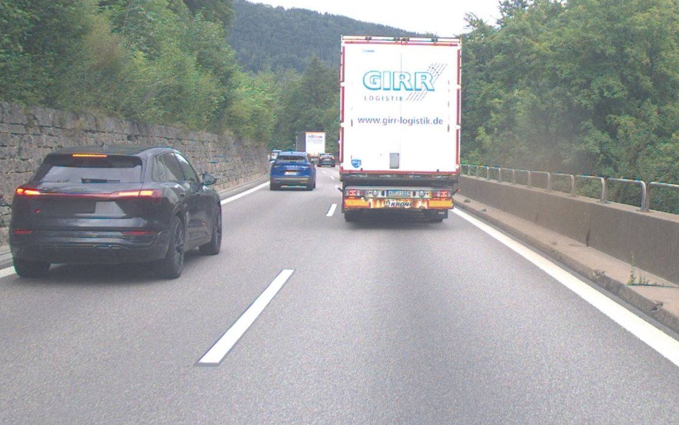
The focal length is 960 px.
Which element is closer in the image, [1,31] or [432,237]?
[1,31]

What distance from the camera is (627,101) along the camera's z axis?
38.6 metres

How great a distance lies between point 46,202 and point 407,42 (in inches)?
413

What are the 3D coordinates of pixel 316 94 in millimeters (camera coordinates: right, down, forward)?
(-459, -2289, 19494)

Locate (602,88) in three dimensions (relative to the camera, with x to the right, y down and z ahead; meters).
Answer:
(10.74, -4.82, 38.30)

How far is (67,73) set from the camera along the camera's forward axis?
809 inches

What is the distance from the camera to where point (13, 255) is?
34.6 feet

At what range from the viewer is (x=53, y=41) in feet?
62.1

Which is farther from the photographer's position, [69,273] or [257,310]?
[69,273]

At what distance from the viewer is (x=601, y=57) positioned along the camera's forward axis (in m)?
40.7

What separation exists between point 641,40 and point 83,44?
2410cm

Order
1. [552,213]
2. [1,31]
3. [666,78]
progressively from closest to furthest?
1. [1,31]
2. [552,213]
3. [666,78]

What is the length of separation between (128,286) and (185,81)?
71.2ft

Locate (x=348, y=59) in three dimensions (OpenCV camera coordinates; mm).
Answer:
(186, -2936, 19311)

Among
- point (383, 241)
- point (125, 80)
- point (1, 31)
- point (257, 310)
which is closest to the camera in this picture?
point (257, 310)

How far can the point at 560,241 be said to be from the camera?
653 inches

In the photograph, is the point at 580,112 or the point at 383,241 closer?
the point at 383,241

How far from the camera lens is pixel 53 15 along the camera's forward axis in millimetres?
18359

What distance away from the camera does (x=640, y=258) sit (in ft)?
41.4

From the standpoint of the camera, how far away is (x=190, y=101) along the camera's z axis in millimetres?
33705

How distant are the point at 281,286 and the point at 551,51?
31.6 meters

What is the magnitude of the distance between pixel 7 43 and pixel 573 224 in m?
10.1

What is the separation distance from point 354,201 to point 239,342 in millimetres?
11736
